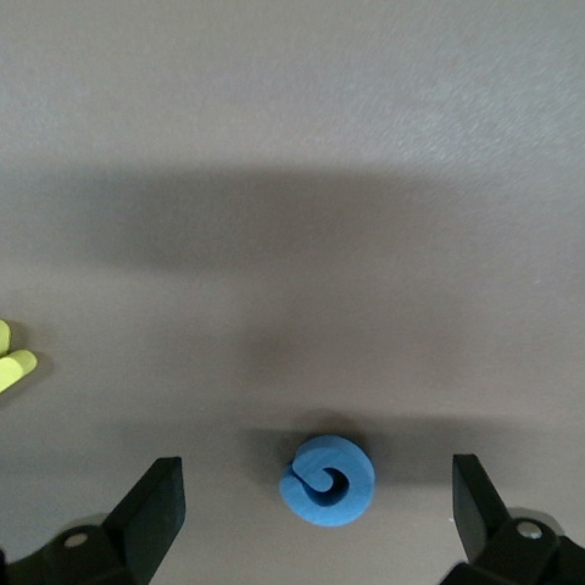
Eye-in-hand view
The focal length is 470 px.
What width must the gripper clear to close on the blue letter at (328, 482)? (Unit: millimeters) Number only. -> 30
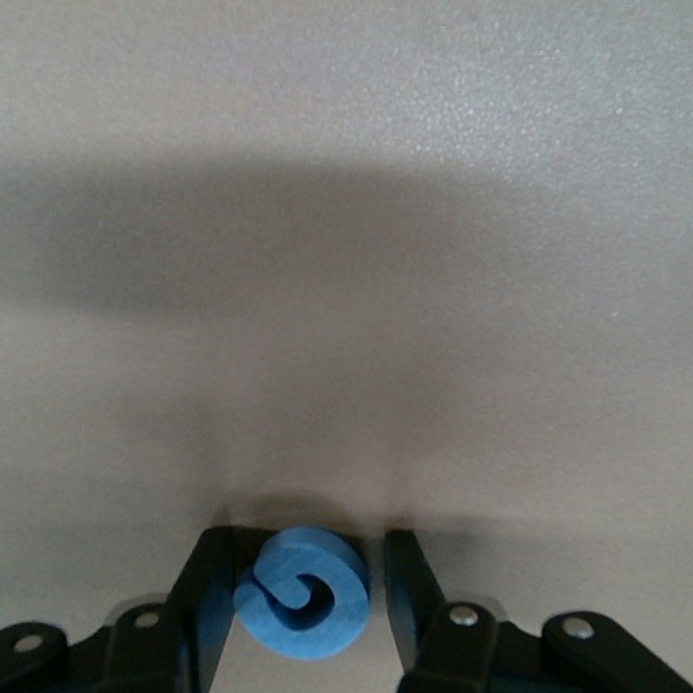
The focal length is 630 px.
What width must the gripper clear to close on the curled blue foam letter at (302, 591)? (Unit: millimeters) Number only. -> 30
